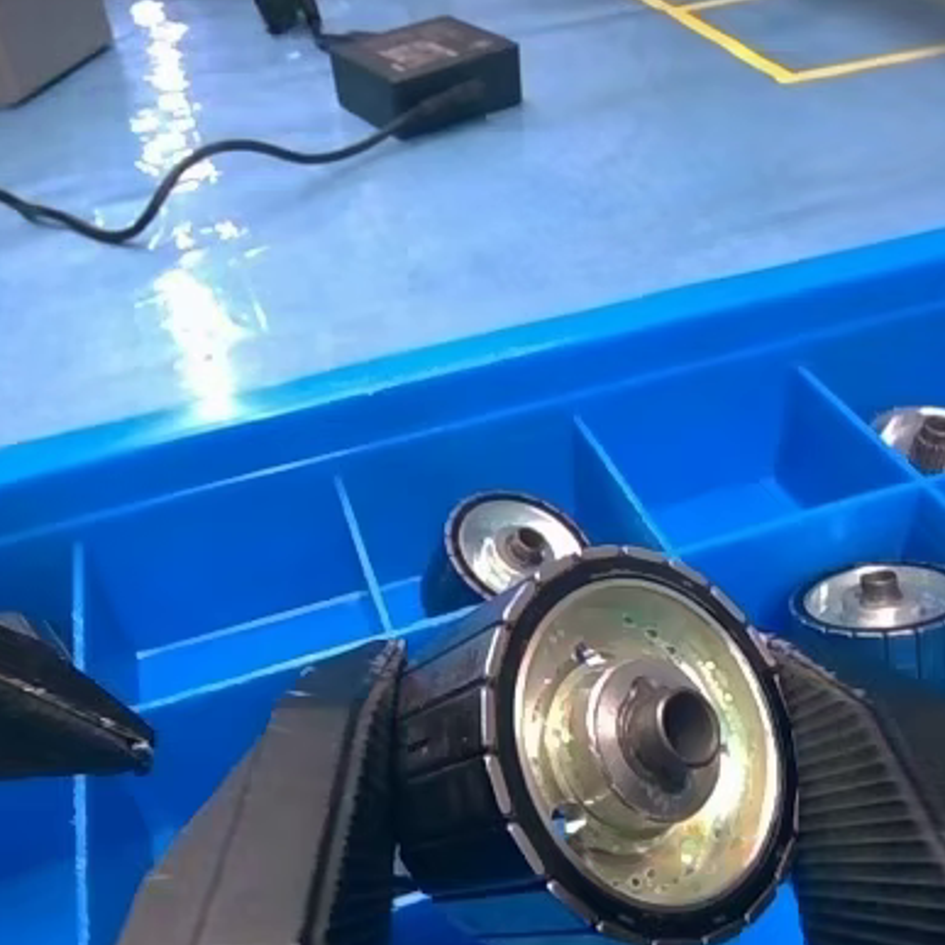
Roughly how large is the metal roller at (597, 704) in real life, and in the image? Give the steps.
Actual size ≈ 3.5 cm
Endpoints: (597, 548), (597, 938)
Size in pixels = 938 - 548 = 390 px
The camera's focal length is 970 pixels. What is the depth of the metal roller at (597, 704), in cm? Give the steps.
Depth = focal length * actual size / size in pixels = 970 * 3.5 / 390 = 8.7 cm
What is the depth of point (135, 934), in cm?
6.0
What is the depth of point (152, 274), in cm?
36.9
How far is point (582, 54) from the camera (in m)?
0.514
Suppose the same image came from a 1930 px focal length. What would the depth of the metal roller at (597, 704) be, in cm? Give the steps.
Depth = focal length * actual size / size in pixels = 1930 * 3.5 / 390 = 17.3 cm
